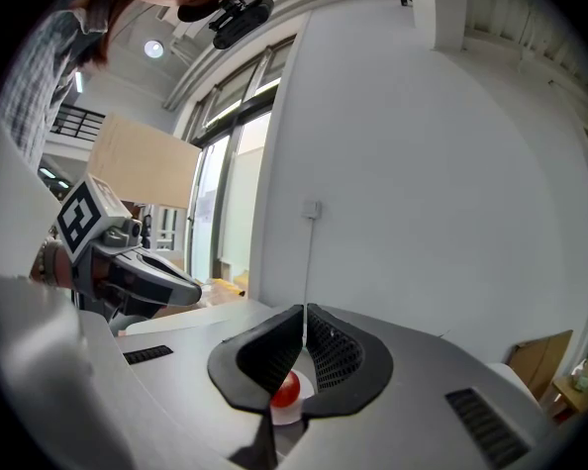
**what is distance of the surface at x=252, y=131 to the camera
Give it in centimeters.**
Approximately 149.0cm.

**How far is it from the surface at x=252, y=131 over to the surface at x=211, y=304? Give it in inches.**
approx 68.7in

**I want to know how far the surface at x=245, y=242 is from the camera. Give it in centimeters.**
The depth is 138.0cm.

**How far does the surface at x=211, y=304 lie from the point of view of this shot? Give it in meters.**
The depth is 0.733m.

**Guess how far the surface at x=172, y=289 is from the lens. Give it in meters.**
It's roughly 0.135m from the lens.

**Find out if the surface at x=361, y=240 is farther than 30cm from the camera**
Yes.

